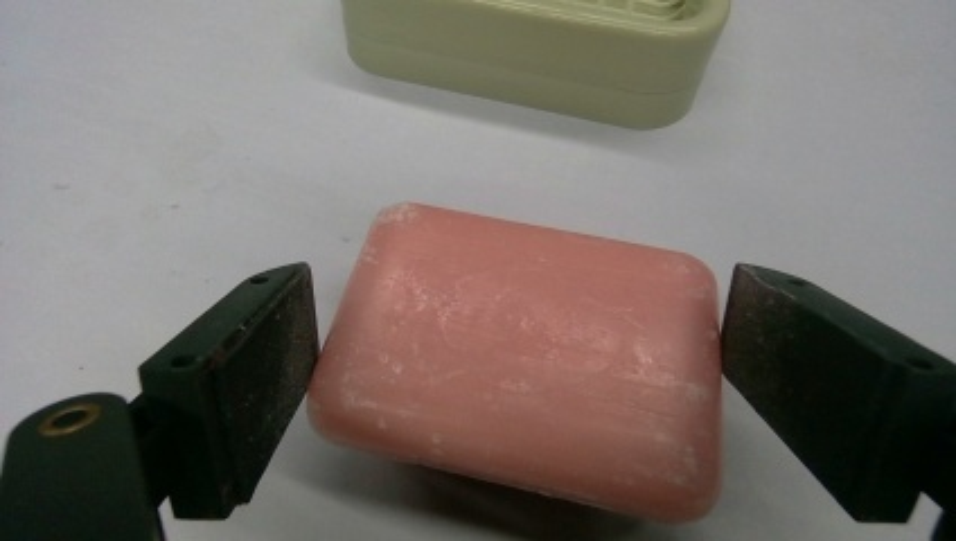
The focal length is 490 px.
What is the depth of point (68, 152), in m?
0.154
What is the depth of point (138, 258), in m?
0.135
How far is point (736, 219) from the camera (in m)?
0.143
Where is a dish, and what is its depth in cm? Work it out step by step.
Position in the image: (542, 50)
Edge pixels: (357, 65), (706, 65)
Apparent size = 706 - 357 = 349 px
Physical size ≈ 11.3 cm
Distance = focal length * physical size / apparent size = 490 * 11.3 / 349 = 15.9 cm
